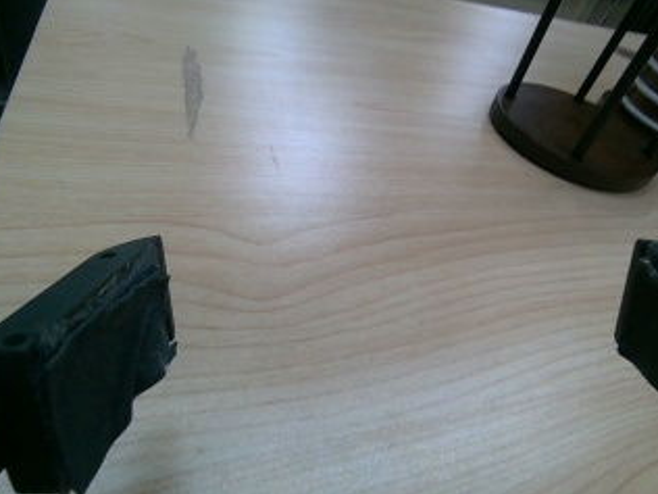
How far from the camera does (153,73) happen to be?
0.23 metres

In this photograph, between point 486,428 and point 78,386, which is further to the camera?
point 486,428

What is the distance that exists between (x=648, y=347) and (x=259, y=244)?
0.398ft

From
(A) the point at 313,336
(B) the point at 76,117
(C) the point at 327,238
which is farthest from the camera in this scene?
(B) the point at 76,117

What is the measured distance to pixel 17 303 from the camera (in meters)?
0.13

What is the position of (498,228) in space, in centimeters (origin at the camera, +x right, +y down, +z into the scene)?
(7.8, -0.9, 20.4)

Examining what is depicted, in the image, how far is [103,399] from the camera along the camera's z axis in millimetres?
68

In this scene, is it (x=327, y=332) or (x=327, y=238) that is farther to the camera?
(x=327, y=238)

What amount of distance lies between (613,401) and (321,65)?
0.782 feet

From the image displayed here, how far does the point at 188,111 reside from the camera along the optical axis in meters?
0.22

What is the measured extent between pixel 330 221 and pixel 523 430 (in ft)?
0.33

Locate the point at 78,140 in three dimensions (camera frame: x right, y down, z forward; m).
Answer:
(-0.101, -0.043, 0.186)

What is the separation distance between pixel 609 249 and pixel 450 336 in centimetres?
11.3

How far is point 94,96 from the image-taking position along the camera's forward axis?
20.9 centimetres

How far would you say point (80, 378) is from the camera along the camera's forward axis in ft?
0.20

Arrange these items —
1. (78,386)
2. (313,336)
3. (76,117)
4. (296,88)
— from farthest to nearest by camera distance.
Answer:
(296,88)
(76,117)
(313,336)
(78,386)

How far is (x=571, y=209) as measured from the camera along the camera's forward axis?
0.752 feet

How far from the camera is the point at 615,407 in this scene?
0.481 feet

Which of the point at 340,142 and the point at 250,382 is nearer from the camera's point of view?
the point at 250,382

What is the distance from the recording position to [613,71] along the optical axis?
16.61 inches

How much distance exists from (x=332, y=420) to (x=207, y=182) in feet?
0.35

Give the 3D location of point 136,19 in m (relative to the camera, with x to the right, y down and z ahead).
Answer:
(-0.115, -0.136, 0.274)

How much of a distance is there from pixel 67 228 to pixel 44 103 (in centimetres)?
8.0
